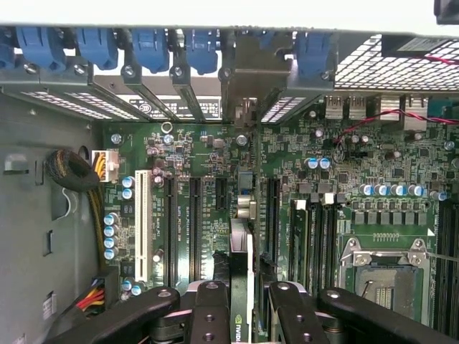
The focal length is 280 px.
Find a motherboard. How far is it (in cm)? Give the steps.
Location: (338, 208)
Opposite edges: (105, 223), (440, 220)
Span in the image = √((440 − 105)² + (223 − 220)²) = 335 px
True span ≈ 27.3 cm
Distance from the camera = focal length × true span / span in the image = 280 × 27.3 / 335 = 22.8 cm
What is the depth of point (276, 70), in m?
0.117
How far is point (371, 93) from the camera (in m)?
0.196
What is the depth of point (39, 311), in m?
0.162
